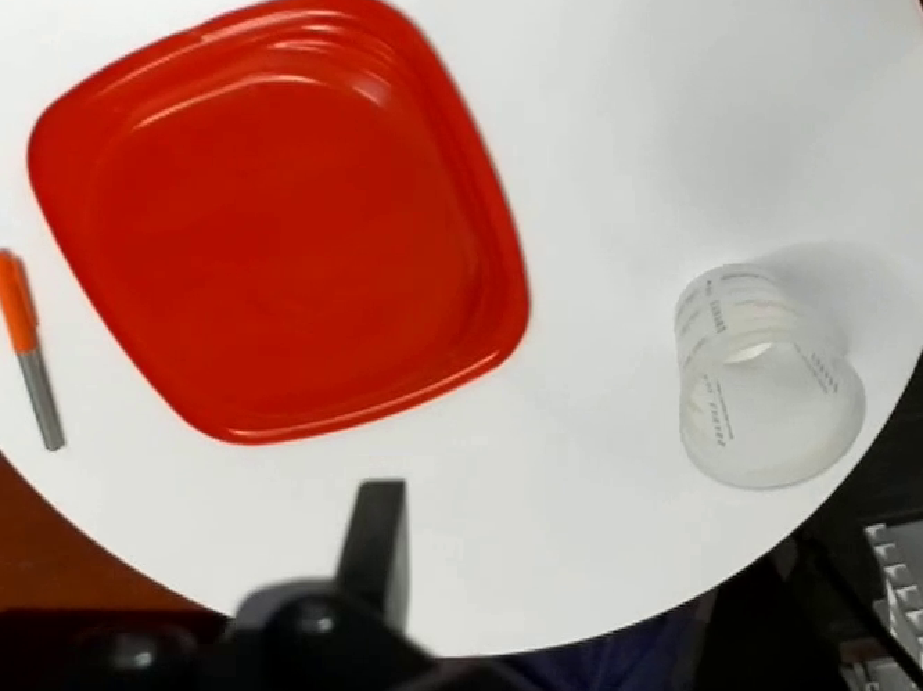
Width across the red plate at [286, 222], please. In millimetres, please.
251 millimetres
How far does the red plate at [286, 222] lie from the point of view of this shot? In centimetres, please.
57.5 centimetres
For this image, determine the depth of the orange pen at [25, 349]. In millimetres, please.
635 millimetres
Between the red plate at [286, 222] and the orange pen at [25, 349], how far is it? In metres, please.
0.197 metres
